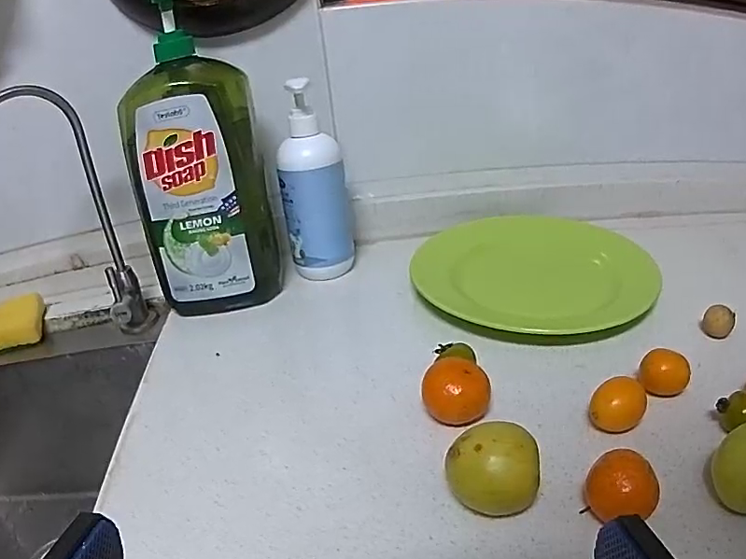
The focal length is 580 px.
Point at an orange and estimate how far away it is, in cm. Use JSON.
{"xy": [622, 485], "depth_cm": 25.5}
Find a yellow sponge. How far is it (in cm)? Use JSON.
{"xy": [4, 325], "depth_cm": 53.3}
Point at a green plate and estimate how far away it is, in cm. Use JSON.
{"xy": [528, 274], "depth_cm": 49.4}
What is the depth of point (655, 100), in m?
0.537
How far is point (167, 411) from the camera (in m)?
0.400
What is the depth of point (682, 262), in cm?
49.9
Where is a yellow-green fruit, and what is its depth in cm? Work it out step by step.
Pixel: (492, 468)
Edge pixels: (444, 468), (539, 468)
Apparent size = 539 - 444 = 95 px
Real size ≈ 4.7 cm
Distance = focal length * real size / apparent size = 580 * 4.7 / 95 = 28.7 cm
